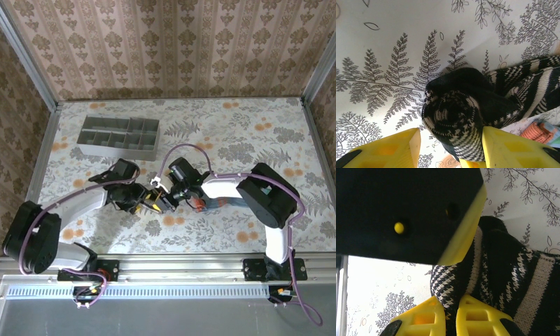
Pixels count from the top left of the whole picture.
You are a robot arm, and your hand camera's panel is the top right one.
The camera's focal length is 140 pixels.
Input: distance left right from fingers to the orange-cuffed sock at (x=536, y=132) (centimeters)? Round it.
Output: right by 13
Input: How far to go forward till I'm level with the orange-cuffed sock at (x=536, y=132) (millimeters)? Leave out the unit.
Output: 87
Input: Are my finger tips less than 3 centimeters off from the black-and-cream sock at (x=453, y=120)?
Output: yes
